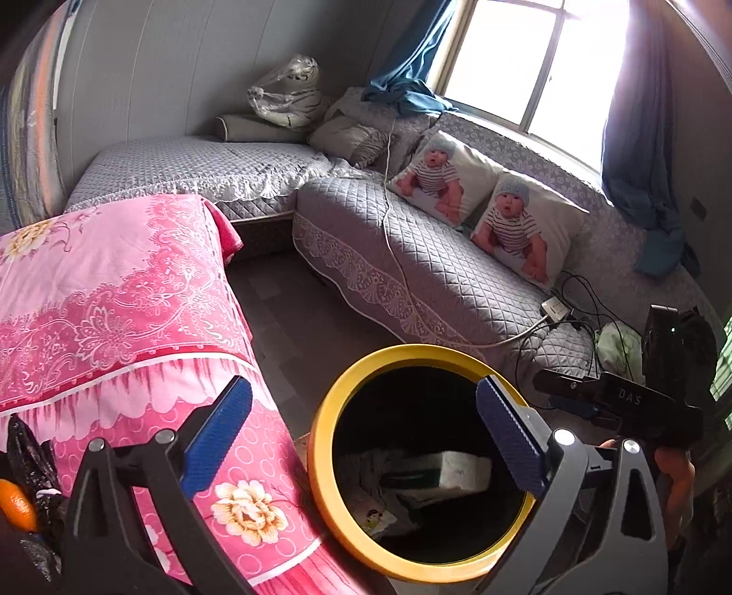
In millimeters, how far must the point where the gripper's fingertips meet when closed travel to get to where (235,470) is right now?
126

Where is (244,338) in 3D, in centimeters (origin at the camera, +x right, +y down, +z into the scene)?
(-14.4, 4.9, 30.9)

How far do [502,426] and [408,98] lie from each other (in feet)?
5.516

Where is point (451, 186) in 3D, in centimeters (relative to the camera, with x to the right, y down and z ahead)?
(34.6, -44.7, 104.4)

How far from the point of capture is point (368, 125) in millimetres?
1415

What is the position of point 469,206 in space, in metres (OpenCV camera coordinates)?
(0.423, -0.370, 1.055)

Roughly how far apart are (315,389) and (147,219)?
2.253ft

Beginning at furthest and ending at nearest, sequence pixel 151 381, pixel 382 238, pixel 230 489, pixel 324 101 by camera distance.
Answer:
pixel 324 101
pixel 382 238
pixel 151 381
pixel 230 489

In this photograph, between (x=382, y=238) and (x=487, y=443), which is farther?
(x=382, y=238)

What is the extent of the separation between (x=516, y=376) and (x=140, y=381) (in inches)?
27.77

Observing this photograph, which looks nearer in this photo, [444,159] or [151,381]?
[151,381]

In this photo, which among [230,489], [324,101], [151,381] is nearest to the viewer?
[230,489]

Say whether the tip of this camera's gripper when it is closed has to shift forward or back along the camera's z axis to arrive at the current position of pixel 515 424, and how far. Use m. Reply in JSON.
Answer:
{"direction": "back", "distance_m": 0.049}

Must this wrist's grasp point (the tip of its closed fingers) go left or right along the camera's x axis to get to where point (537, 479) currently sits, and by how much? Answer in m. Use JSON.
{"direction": "right", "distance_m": 0.052}

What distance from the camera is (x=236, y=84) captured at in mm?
1275

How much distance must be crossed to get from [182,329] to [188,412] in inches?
3.42

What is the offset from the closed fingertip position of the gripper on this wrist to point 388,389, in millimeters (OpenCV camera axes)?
(28, 77, 199)

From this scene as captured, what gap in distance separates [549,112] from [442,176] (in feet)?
3.340

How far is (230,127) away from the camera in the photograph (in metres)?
1.254

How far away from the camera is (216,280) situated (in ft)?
1.059

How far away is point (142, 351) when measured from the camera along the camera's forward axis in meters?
0.182

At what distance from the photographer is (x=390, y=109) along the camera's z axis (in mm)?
1392

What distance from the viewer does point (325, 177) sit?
111.3 cm

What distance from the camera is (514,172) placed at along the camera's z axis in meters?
0.974

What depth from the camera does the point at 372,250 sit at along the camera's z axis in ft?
2.740

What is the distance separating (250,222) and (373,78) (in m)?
1.153

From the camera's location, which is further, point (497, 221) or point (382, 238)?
point (497, 221)
